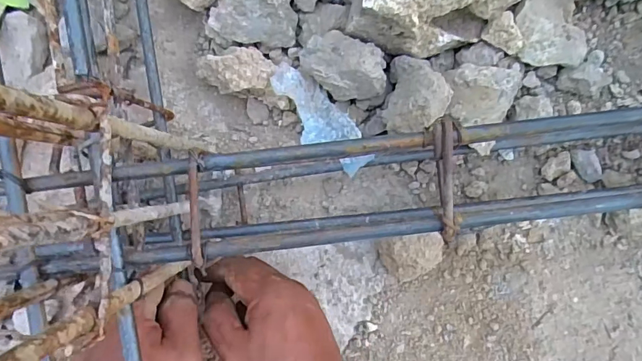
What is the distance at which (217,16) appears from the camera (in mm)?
378

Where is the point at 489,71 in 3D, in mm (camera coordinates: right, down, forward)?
(134, -87, 358)

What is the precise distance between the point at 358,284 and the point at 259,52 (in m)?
0.23

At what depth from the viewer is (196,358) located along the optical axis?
11.70 inches

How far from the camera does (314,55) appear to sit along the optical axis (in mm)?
360

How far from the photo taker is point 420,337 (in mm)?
412

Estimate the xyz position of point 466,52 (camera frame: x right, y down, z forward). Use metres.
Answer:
(0.122, -0.108, 0.376)

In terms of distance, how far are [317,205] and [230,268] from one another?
109 mm

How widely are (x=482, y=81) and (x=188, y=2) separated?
0.841 feet

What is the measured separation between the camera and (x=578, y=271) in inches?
16.12

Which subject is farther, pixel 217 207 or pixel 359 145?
pixel 217 207

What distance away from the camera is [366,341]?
413 mm

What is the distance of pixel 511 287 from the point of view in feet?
1.34

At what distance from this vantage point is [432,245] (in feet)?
1.23

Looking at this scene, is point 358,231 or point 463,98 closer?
point 358,231

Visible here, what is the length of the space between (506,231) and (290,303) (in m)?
0.21

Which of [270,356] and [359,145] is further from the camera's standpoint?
[270,356]

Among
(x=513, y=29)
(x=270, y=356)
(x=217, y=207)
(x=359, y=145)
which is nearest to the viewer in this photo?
(x=359, y=145)

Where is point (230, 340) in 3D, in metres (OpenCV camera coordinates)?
(-0.062, 0.109, 0.306)

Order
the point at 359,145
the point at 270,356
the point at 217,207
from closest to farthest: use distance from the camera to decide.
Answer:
1. the point at 359,145
2. the point at 270,356
3. the point at 217,207

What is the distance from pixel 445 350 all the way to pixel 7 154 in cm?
37.3

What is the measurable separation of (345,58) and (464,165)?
0.497 ft

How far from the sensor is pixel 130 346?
0.840 feet
